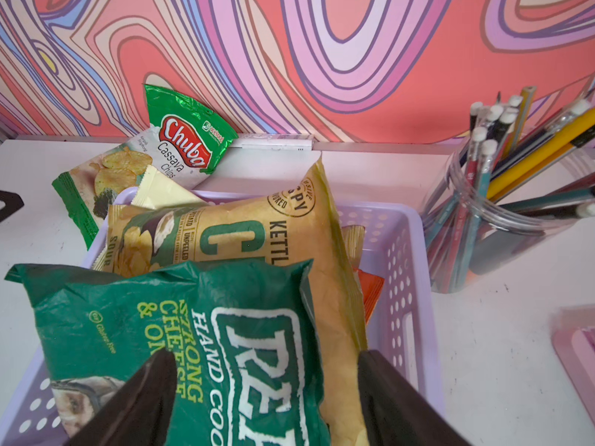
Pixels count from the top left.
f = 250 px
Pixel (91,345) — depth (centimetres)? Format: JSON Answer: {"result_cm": 14.8}
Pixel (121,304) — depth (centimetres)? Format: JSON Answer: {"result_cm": 14.1}
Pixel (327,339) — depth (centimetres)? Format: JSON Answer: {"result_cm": 17.3}
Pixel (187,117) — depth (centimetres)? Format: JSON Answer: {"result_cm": 41.8}
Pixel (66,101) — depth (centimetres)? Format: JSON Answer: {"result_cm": 43.7}
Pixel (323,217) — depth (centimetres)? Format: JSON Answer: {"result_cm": 19.9}
